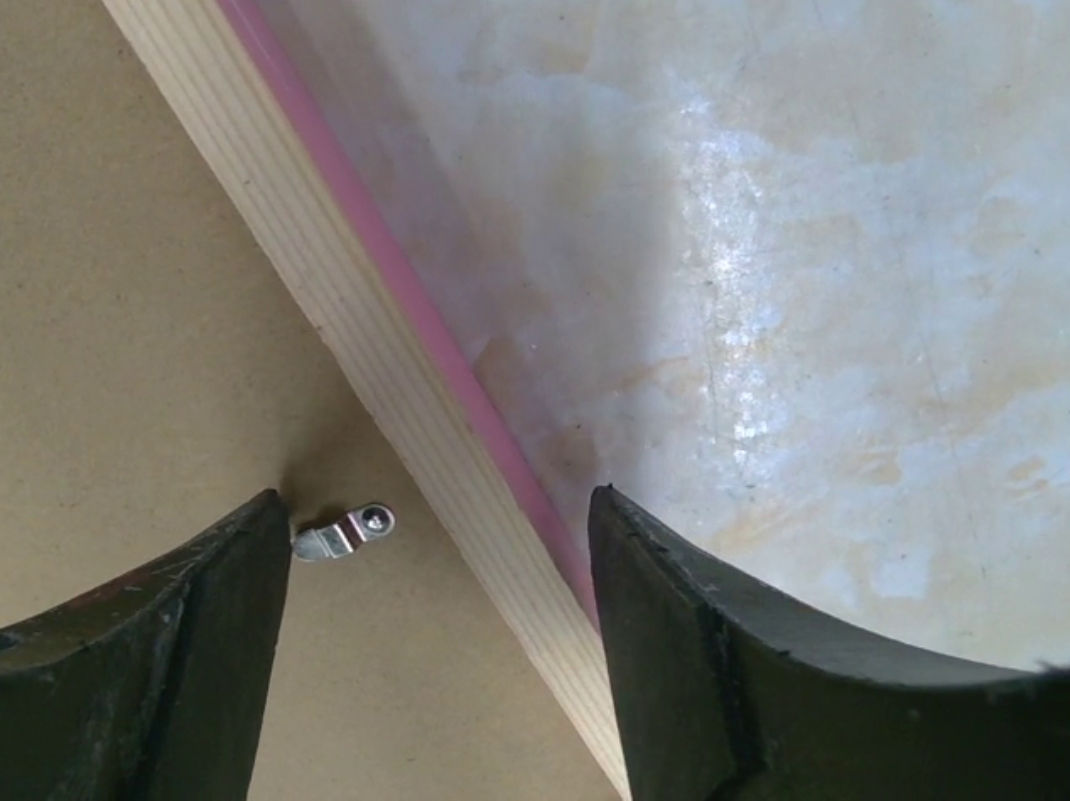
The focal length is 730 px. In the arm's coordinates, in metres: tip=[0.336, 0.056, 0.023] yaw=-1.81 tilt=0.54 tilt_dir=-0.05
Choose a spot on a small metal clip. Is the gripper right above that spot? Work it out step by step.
Small metal clip: pixel (331, 540)
Going straight down, the gripper lands at: (440, 501)
Offset right in the image ≈ -0.024 m
Offset up in the image ≈ -0.013 m
Image right, in the arm's axes = (cos(yaw), sin(yaw)) = (cos(-1.81), sin(-1.81)) = (-0.237, -0.972)
Image up, in the arm's axes = (-sin(yaw), cos(yaw)) = (0.972, -0.237)
Move = offset right * image right + offset up * image up = -0.024 * (-0.237, -0.972) + (-0.013) * (0.972, -0.237) = (-0.007, 0.026) m
Target = tip + move = (0.336, 0.056) + (-0.007, 0.026) = (0.329, 0.082) m
Distance to move = sqrt((-0.007)^2 + 0.026^2) = 0.027 m
Lined up (within 0.02 m)? 0.027 >= 0.02, so no
